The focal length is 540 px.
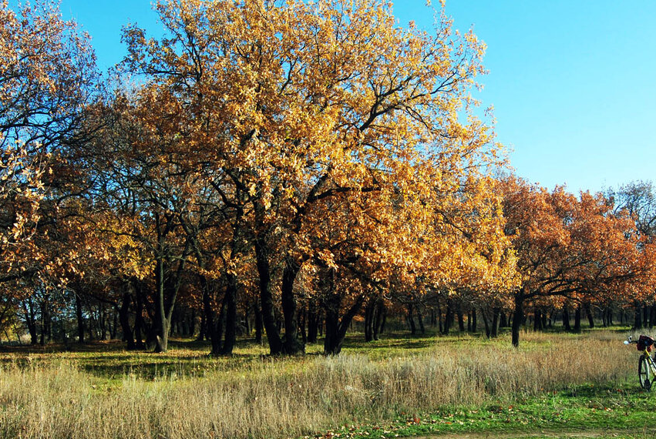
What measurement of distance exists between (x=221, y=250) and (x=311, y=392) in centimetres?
1286

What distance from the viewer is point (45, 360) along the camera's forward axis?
60.2 ft

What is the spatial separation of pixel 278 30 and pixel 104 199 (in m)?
10.1

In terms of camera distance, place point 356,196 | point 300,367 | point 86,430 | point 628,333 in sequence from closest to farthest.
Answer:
1. point 86,430
2. point 300,367
3. point 356,196
4. point 628,333

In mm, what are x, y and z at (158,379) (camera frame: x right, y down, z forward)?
(-4479, 4224, 14051)

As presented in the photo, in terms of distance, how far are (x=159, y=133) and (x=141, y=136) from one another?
81.8 inches

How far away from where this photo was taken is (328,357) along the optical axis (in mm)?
15347

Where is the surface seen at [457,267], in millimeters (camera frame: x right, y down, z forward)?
(4199, 1575, 17680)

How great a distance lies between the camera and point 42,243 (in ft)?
56.4

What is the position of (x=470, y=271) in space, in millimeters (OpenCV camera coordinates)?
(4735, 1741, 18105)

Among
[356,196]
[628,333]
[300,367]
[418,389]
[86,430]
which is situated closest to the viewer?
[86,430]

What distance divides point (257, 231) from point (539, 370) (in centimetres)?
936

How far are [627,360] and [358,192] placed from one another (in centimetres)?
1014

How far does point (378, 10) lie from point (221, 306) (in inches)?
718

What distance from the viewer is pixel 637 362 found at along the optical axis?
17255 mm

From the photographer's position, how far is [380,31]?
18.5 metres

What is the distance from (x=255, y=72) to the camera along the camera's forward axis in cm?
1686

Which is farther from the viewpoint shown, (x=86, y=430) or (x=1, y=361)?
(x=1, y=361)

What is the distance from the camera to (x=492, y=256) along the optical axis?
19529mm

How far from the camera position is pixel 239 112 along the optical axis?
15.9 meters

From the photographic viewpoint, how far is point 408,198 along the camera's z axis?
1710 centimetres

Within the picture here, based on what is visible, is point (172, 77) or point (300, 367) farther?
point (172, 77)

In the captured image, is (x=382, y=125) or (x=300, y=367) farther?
(x=382, y=125)
